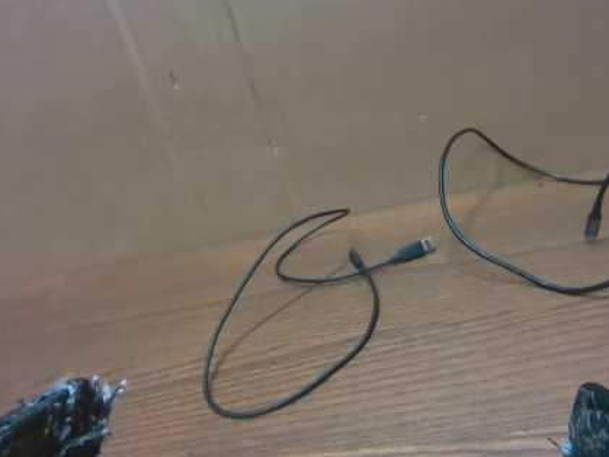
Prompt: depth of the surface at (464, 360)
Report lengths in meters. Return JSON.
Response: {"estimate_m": 0.343}

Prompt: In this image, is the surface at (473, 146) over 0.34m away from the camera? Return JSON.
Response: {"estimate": true}

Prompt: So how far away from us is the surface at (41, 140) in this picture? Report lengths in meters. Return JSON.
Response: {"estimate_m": 0.678}

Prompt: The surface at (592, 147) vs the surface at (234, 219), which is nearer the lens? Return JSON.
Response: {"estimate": "surface at (592, 147)"}

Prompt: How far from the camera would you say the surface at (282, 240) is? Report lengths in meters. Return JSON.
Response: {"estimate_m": 0.633}

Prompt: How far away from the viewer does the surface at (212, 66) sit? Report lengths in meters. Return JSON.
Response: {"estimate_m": 0.594}

